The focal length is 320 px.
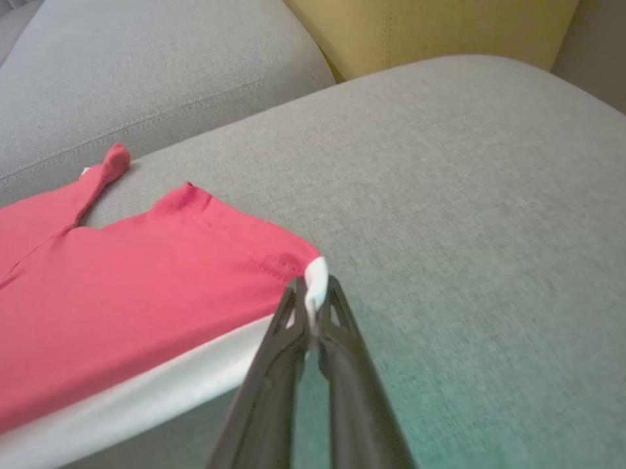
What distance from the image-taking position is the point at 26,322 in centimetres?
16.4

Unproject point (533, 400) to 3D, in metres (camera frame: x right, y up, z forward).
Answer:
(0.090, -0.068, 0.125)

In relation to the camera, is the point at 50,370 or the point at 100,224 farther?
the point at 100,224

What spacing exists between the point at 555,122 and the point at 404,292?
18.1cm

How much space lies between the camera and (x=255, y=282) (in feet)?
0.52

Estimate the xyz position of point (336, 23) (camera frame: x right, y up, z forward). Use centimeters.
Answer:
(3.2, 28.6, 45.6)

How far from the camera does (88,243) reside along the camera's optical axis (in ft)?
0.67

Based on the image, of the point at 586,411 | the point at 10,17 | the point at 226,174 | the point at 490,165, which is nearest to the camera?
the point at 586,411

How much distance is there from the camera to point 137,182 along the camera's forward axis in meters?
0.26

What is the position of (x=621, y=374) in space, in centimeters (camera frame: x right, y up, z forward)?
(12.9, -5.8, 12.6)

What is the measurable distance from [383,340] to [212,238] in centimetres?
11.1

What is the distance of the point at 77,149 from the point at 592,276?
50.0 centimetres

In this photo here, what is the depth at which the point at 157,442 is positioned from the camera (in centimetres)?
12.9

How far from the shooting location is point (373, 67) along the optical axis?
1.431 ft

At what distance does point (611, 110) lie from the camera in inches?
9.56

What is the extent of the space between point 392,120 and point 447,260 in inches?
5.20

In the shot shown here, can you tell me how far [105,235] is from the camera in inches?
8.17

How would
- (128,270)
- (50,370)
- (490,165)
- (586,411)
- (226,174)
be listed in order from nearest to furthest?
(586,411) → (50,370) → (128,270) → (490,165) → (226,174)

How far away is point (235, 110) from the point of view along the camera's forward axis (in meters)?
0.41

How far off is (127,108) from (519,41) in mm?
506

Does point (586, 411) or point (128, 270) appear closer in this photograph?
point (586, 411)

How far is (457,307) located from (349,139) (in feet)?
0.49
